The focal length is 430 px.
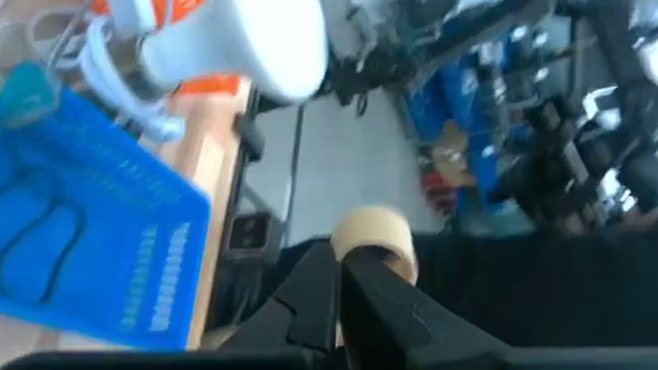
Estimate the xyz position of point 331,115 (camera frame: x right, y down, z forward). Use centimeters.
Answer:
(0.9, -52.4, 328.4)

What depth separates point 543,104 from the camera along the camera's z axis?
654mm

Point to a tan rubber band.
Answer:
[375,237]

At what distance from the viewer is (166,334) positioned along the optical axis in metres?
0.267

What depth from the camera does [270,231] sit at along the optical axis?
1.314ft

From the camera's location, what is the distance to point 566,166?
2.116 ft

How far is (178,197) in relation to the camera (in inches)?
11.96

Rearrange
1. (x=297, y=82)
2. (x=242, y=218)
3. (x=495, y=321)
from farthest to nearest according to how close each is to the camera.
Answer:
1. (x=495, y=321)
2. (x=242, y=218)
3. (x=297, y=82)

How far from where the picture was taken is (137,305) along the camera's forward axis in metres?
0.282

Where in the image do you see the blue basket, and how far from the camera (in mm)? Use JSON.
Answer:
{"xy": [38, 241], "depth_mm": 243}

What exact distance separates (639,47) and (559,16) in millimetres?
126

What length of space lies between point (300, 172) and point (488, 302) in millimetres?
2018

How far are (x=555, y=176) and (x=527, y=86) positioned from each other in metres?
4.976

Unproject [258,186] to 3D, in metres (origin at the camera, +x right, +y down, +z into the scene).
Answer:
(-0.348, 0.007, 2.116)

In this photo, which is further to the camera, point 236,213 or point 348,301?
point 236,213

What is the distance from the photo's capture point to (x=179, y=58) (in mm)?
242

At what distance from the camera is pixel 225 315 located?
0.389m

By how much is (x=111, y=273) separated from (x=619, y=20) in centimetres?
74.8

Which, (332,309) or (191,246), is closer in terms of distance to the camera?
(332,309)
